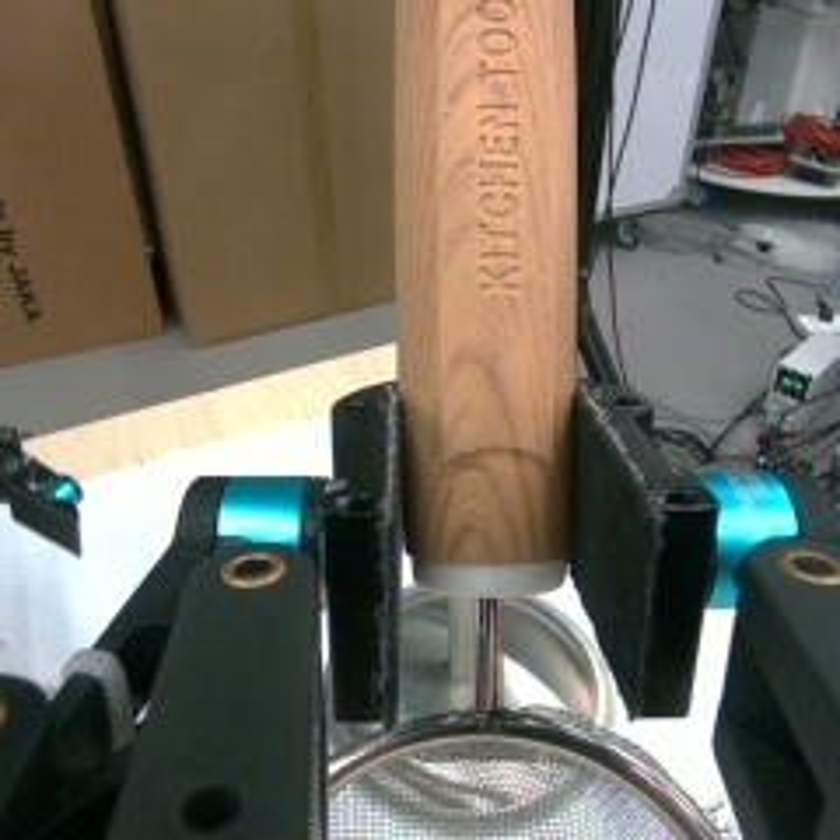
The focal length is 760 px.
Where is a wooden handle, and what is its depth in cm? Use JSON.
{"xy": [484, 50], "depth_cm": 9.4}
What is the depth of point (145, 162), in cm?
173.4
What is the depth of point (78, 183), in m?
1.698
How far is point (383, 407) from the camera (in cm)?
9.6
